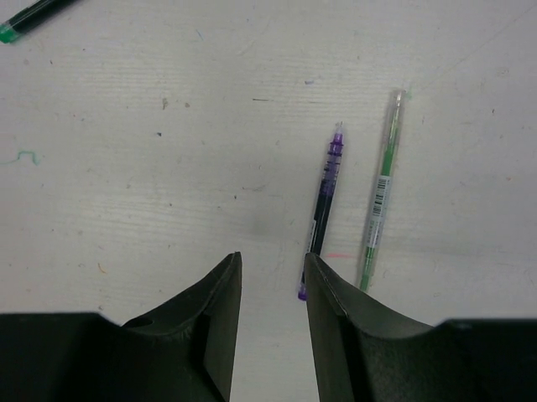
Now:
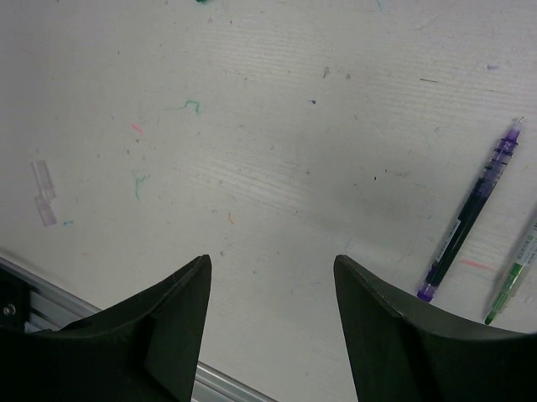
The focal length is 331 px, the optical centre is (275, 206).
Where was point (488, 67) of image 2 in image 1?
[306, 82]
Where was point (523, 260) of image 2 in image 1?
[371, 242]
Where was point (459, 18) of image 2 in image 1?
[272, 42]
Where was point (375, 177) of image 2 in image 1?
[235, 196]
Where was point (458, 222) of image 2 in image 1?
[314, 222]
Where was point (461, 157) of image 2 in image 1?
[303, 164]
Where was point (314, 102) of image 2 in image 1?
[160, 134]
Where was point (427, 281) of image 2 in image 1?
[303, 282]
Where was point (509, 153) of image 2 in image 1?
[339, 154]
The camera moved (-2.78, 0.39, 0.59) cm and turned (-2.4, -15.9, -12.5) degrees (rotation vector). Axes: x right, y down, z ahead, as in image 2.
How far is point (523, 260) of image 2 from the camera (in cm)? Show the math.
In image 1: (371, 242)
Lens distortion: small
With the camera's turn undone = (371, 242) rotated by (2.4, 15.9, 12.5) degrees = (470, 265)
Shift in x = 470 - 523 = -53 px
Pixels from centre = 470 - 275 = 195 px
Depth = (focal length * move right - pixels from centre * move ahead) / shift = (331 * (-2.78) - 195 * 0.59) / (-53) = (-920.18 - 115.05) / (-53) = -1035.23 / (-53) = 19.5 cm
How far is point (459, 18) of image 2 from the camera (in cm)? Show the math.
In image 1: (272, 42)
Lens distortion: small
With the camera's turn undone = (272, 42) rotated by (2.4, 15.9, 12.5) degrees = (407, 29)
Shift in x = 407 - 459 = -52 px
Pixels from centre = 407 - 275 = 132 px
Depth = (focal length * move right - pixels from centre * move ahead) / shift = (331 * (-2.78) - 132 * 0.59) / (-52) = (-920.18 - 77.88) / (-52) = -998.06 / (-52) = 19.2 cm
